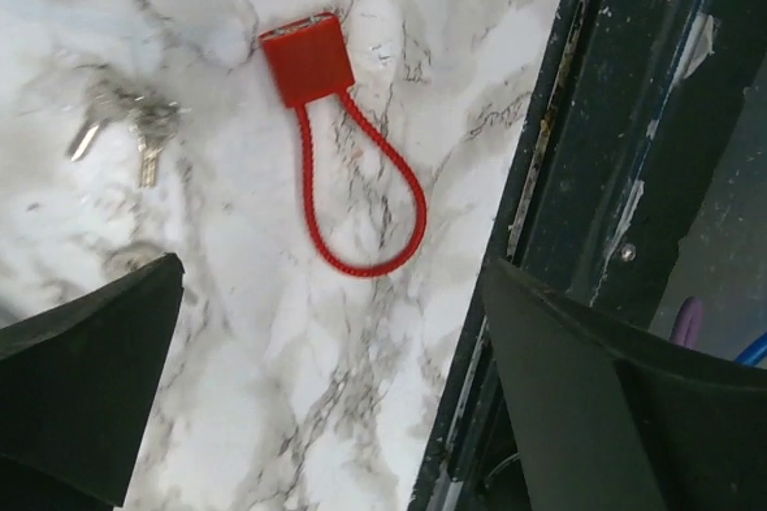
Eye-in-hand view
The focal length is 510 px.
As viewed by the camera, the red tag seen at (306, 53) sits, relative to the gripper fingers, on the left.
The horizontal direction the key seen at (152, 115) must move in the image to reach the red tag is right.
